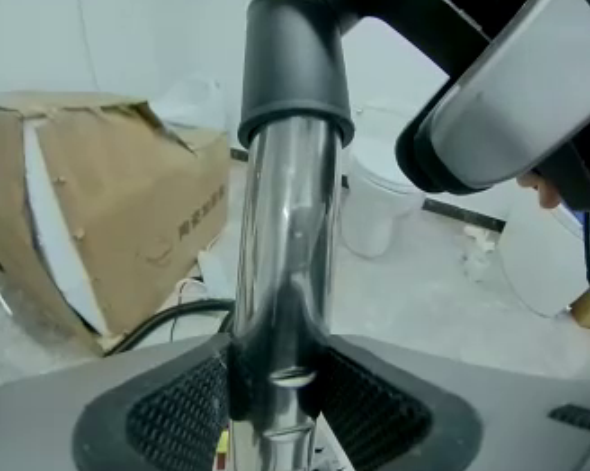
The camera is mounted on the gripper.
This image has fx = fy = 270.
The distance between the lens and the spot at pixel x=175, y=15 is 54.5 inches.
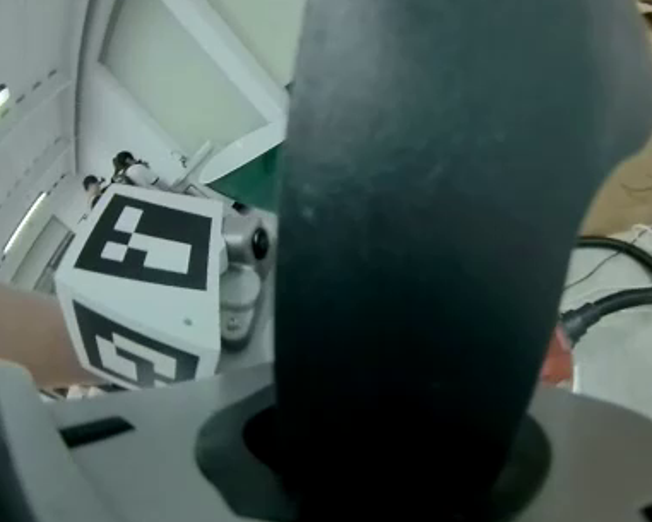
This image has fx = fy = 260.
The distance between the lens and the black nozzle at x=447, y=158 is 1.7 inches.
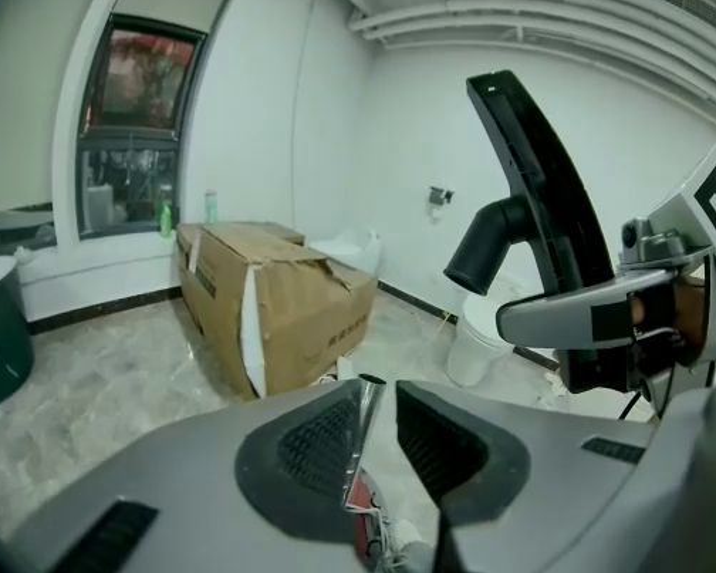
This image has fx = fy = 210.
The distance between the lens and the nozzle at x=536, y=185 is 4.3 inches.
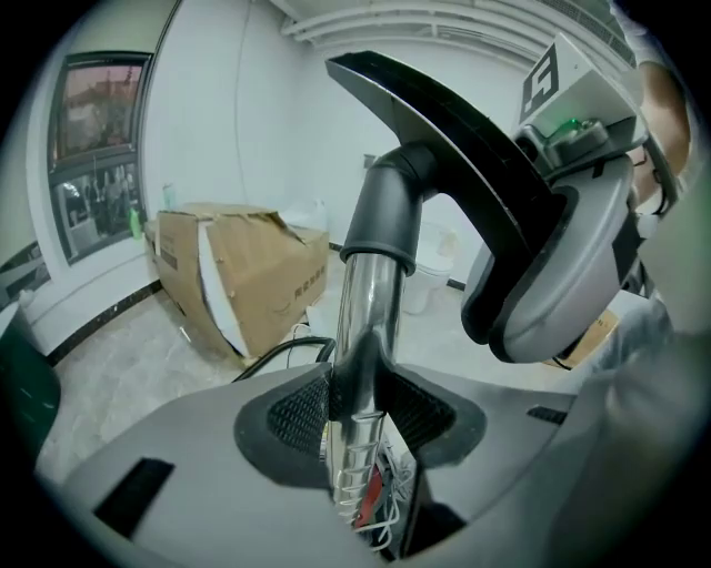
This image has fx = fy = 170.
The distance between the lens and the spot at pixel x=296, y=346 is 31.8 inches.
